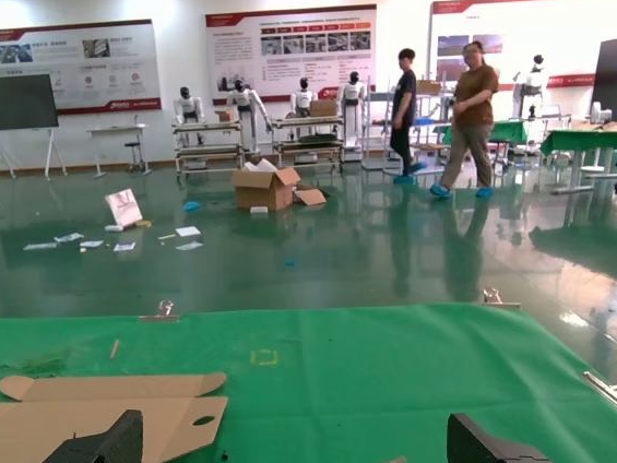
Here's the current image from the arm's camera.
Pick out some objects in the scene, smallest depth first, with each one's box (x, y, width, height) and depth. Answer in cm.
1. white paper sheet: [176, 226, 25, 11]; 415.8 cm
2. flat brown cardboard box: [232, 168, 68, 43]; 430.2 cm
3. white humanoid robot: [513, 55, 35, 64]; 631.5 cm
4. flat brown cardboard box: [215, 110, 19, 12]; 656.4 cm
5. wall poster board: [205, 4, 172, 100]; 658.5 cm
6. flat brown cardboard box: [310, 99, 27, 18]; 667.7 cm
7. white humanoid robot: [337, 71, 30, 81]; 675.8 cm
8. white humanoid robot: [227, 80, 45, 73]; 680.9 cm
9. white humanoid robot: [174, 86, 31, 60]; 682.4 cm

